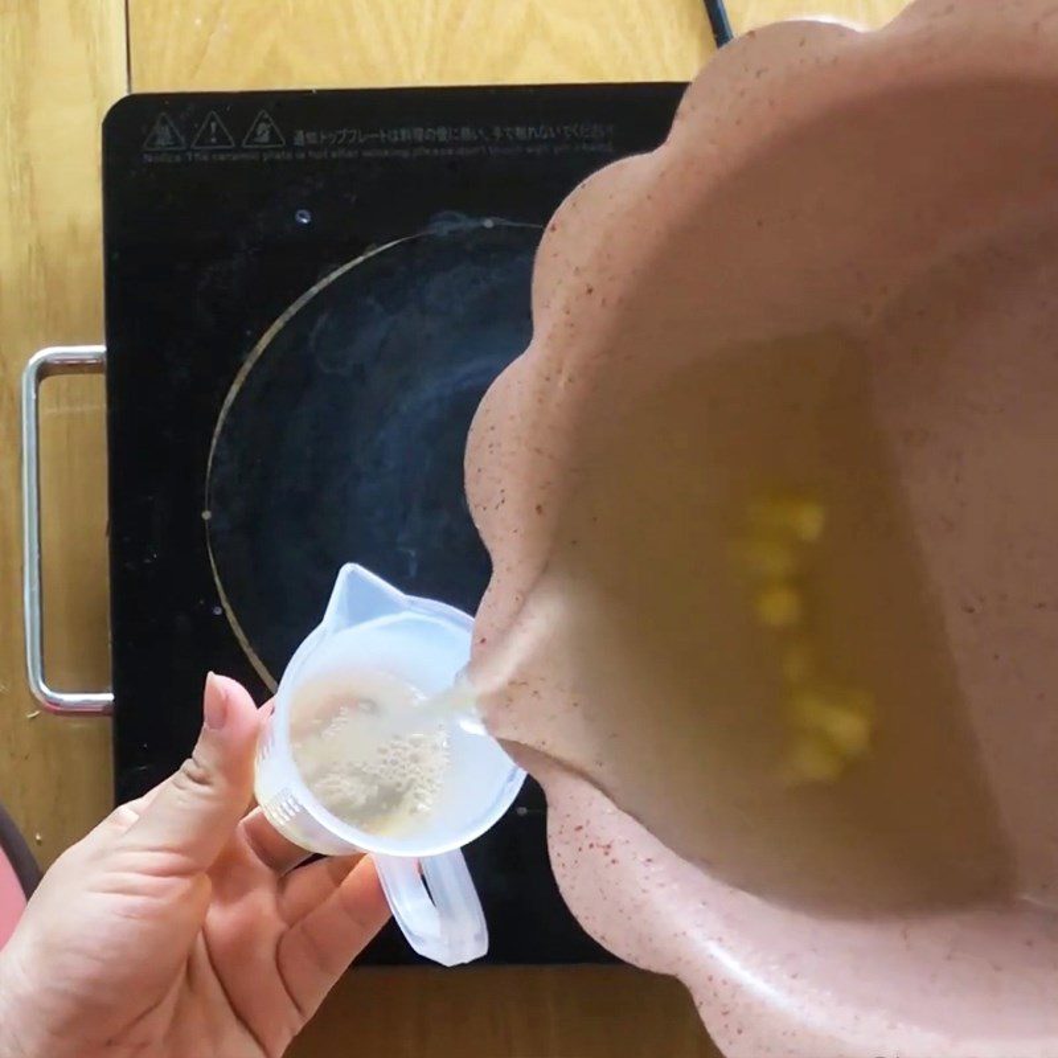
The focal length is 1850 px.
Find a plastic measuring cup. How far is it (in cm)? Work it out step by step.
Position in the image: (462, 795)
Opposite edges: (351, 565), (446, 962)
Size in pixels = √((446 − 351)² + (962 − 565)²) = 408 px
Actual size ≈ 11.6 cm
Distance from the camera = focal length × actual size / size in pixels = 1850 × 11.6 / 408 = 52.6 cm
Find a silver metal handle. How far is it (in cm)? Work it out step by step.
Position in the image: (33, 523)
Opposite edges: (46, 351), (49, 710)
Size in pixels = √((49 − 46)² + (710 − 351)²) = 359 px
Actual size ≈ 11.3 cm
Distance from the camera = focal length × actual size / size in pixels = 1850 × 11.3 / 359 = 58.2 cm
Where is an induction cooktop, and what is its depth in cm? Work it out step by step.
Position in the image: (322, 388)
Opposite edges: (355, 90), (368, 956)
Size in pixels = √((368 − 355)² + (956 − 90)²) = 866 px
Actual size ≈ 27.7 cm
Distance from the camera = focal length × actual size / size in pixels = 1850 × 27.7 / 866 = 59.2 cm
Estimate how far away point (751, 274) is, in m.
0.492
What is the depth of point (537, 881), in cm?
58.1
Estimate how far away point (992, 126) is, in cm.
46.5
